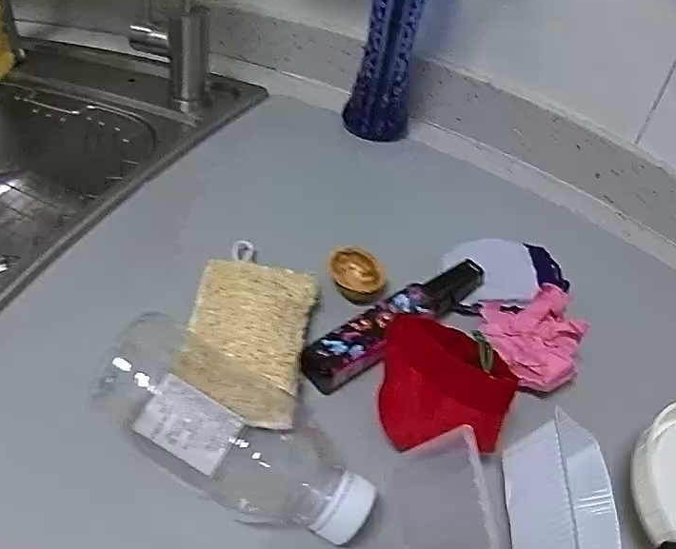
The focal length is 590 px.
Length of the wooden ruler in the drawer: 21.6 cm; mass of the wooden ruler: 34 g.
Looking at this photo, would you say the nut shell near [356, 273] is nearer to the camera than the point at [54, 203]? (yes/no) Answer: yes
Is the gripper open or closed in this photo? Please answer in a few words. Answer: It cannot be determined.
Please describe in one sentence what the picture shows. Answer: The picture shows a grey countertop beside a metal sink, holding assorted items such as a clear plastic container with a white cap, a tan scrubbing pad, a dark floral object, red and pink pieces of material, and whitish plastic containers.
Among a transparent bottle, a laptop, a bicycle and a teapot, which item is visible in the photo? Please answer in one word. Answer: Bottle
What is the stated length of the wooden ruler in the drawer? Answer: The stated length of the wooden ruler is 21.6 cm.
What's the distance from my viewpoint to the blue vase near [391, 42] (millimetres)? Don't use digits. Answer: four hundred twenty-eight millimetres
